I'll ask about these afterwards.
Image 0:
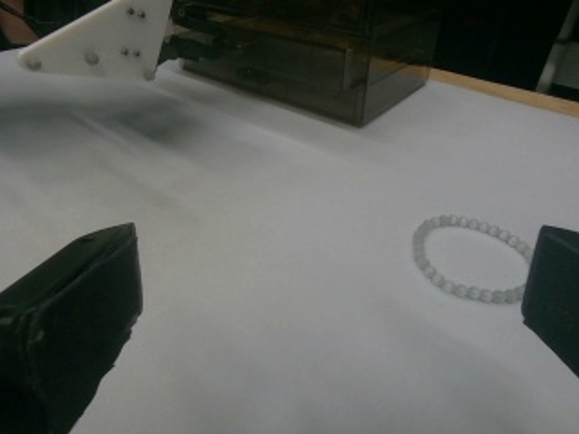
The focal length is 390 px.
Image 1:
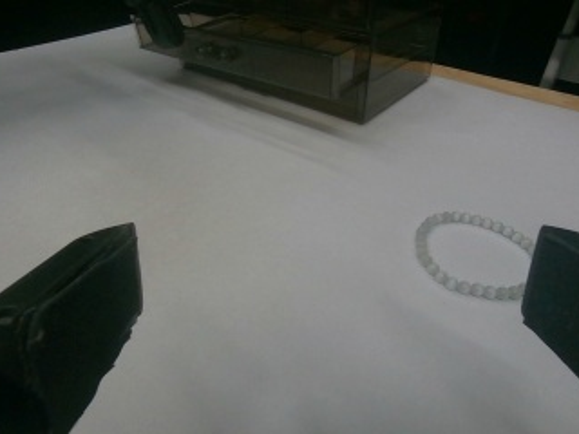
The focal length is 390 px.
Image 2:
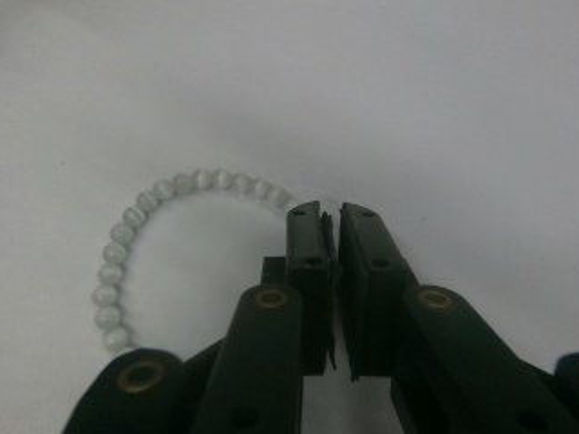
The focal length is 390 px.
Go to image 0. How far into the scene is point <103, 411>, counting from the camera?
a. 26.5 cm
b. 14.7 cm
b. 14.7 cm
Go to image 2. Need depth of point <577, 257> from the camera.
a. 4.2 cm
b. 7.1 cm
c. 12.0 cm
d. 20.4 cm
c. 12.0 cm
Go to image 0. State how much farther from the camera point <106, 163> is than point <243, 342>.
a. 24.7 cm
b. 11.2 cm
b. 11.2 cm
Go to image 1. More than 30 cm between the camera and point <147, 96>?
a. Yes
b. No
a. Yes
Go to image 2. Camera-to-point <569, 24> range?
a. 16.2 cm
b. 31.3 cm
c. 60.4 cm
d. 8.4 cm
a. 16.2 cm
